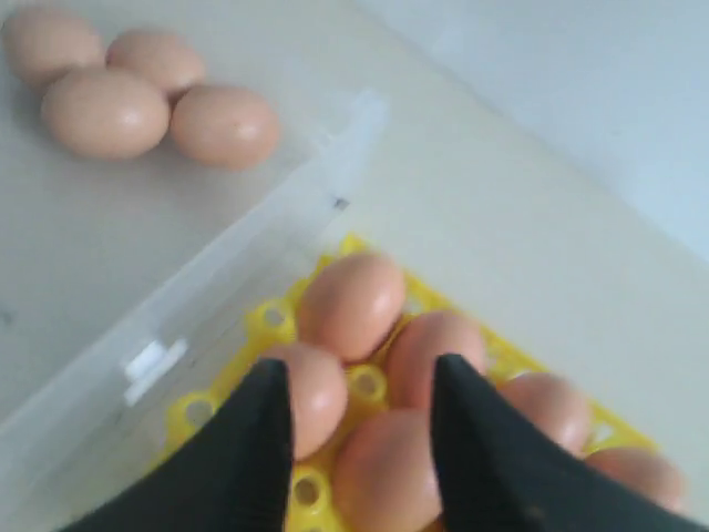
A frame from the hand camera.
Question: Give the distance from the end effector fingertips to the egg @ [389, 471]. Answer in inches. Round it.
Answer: About 3in straight-line.

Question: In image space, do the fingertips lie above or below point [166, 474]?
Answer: The fingertips appear above point [166, 474] in the image.

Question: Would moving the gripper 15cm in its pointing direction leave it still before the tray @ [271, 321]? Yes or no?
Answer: no

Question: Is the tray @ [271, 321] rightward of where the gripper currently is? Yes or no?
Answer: no

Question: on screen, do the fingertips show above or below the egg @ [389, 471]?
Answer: The fingertips appear above the egg @ [389, 471] in the image.

